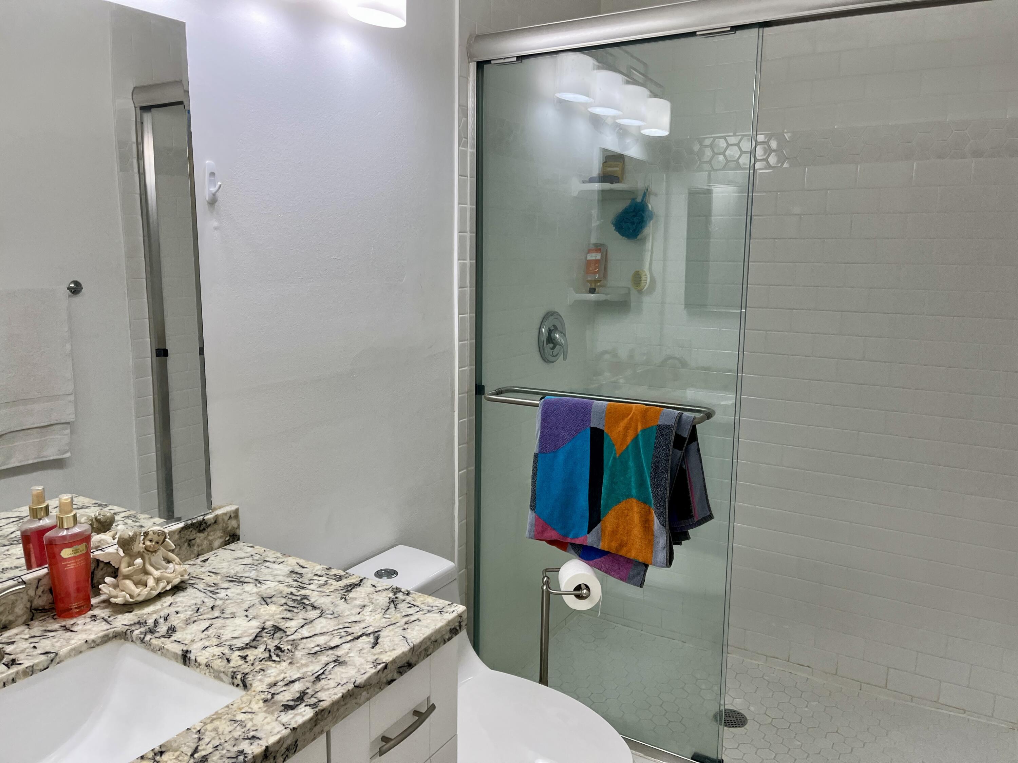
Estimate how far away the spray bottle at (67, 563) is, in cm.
123.3
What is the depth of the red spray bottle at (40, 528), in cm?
127.3
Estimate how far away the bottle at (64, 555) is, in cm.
123.3
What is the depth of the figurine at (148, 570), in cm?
131.1
